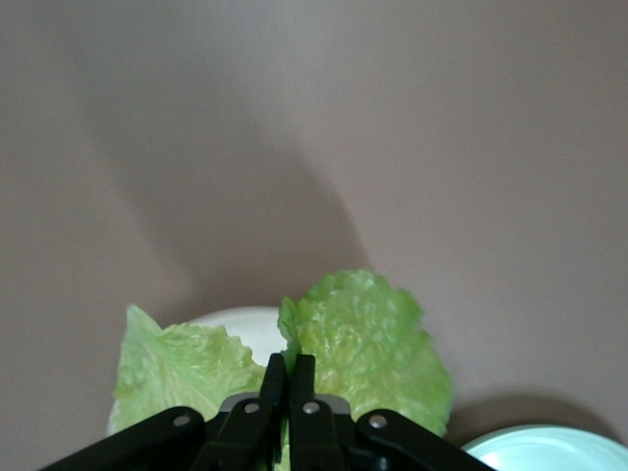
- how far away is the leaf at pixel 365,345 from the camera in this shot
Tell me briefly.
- It's roughly 17cm from the lens.
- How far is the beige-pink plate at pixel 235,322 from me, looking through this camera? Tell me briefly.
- 28cm, roughly.
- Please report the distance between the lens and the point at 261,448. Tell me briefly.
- 10cm, roughly.
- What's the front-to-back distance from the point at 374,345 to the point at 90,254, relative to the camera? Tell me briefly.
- Approximately 13cm.
